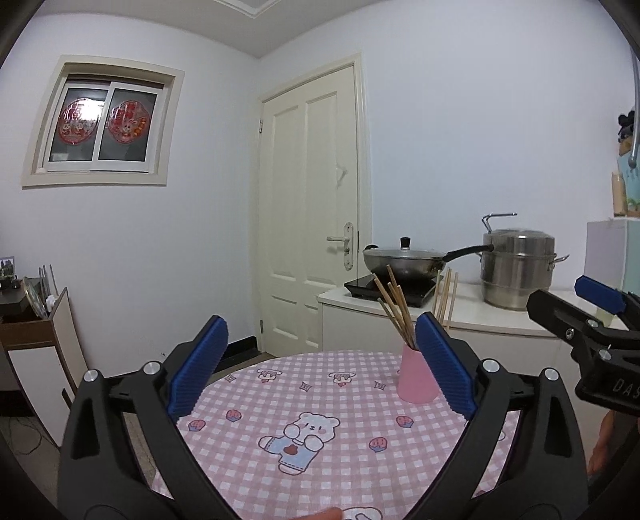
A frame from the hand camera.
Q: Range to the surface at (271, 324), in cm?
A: 176.1
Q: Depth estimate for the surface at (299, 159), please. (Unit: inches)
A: 58.8
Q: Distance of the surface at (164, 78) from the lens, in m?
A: 1.148
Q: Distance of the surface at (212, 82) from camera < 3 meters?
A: yes
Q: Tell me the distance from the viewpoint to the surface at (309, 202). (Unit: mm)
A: 1463
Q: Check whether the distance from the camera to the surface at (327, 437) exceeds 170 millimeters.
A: yes
